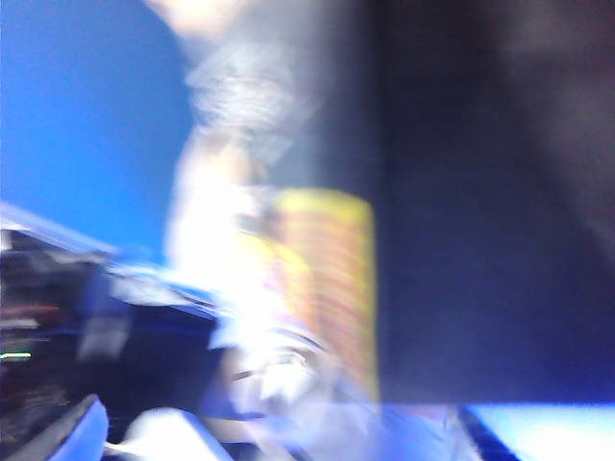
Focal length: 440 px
(1) Taking 1 m as the threshold, is pixel 2,169 beyond it from the camera?
Solution: No.
(2) How far off is pixel 23,44 from whoever took this picture? Tell me briefly.
Solution: It's about 0.560 m away.
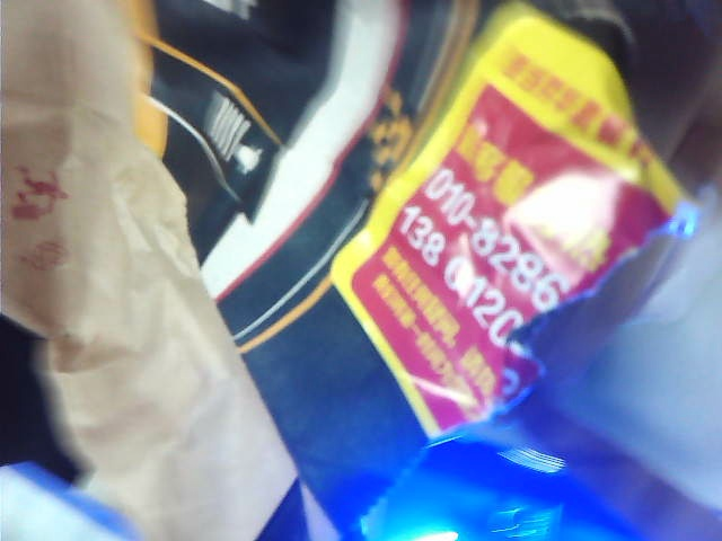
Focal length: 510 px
(3) Taking 0.1 m as the threshold, is pixel 684,442 beyond it from the camera?
Solution: Yes.
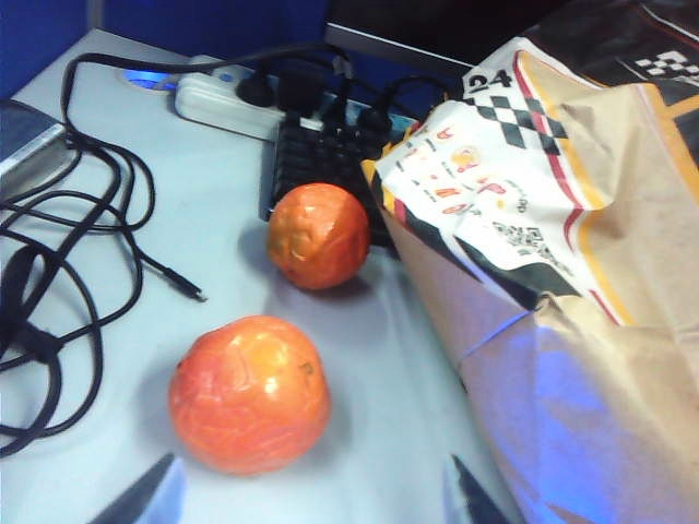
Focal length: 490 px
(4) Taking 0.3 m as the threshold, is pixel 365,150 beyond it from the camera?
Solution: Yes.
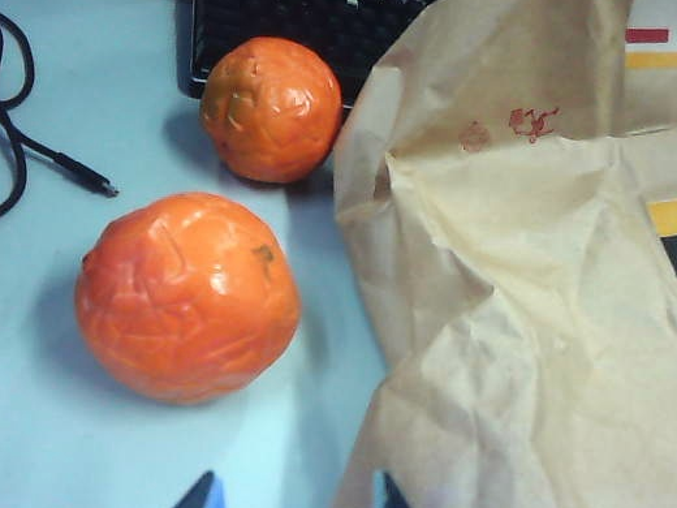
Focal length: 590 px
(5) Taking 0.41 m as the threshold, is pixel 155,438 beyond it from the camera?
Solution: No.
